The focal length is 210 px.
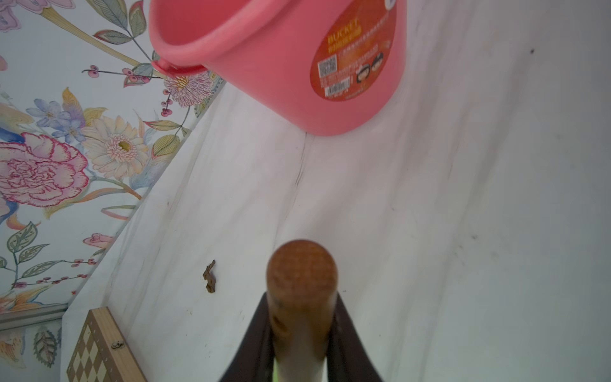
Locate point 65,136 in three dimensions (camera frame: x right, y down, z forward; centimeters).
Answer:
(-41.9, -7.8, 38.2)

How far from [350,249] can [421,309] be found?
76mm

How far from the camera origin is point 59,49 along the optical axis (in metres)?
0.315

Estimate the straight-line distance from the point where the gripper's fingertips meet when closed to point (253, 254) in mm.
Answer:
212

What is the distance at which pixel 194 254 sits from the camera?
0.357m

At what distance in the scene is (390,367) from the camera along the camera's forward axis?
189 mm

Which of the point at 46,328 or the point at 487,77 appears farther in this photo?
the point at 46,328

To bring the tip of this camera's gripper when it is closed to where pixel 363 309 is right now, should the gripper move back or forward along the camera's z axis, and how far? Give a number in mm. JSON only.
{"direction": "forward", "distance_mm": 114}

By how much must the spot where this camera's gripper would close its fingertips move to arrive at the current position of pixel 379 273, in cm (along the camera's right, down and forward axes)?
(7.9, 3.2, 11.4)

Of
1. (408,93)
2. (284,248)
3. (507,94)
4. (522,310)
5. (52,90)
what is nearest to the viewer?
(284,248)

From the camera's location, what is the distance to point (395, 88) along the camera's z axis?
231 mm

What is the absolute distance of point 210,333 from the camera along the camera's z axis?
0.303m

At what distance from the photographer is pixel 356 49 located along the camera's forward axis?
0.508 feet

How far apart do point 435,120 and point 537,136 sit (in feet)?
0.242

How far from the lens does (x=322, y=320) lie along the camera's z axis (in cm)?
6.6

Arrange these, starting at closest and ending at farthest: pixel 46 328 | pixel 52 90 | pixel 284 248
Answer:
1. pixel 284 248
2. pixel 52 90
3. pixel 46 328

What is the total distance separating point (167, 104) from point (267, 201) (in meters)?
0.315

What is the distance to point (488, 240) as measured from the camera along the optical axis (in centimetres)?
17.3

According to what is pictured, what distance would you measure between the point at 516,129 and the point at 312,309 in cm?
22.8

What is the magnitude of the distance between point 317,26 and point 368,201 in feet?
0.522

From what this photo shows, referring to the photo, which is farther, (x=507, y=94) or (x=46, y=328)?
(x=46, y=328)

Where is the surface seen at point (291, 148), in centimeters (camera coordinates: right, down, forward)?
(-1.1, -4.5, 29.8)

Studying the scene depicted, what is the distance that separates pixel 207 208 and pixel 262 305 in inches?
12.45

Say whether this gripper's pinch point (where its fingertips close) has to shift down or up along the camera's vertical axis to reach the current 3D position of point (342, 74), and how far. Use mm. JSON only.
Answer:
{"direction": "up", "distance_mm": 131}

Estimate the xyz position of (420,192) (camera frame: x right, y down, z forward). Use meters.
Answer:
(0.117, 0.008, 0.206)

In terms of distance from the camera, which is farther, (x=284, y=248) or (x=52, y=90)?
(x=52, y=90)

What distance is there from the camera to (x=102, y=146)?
16.62 inches
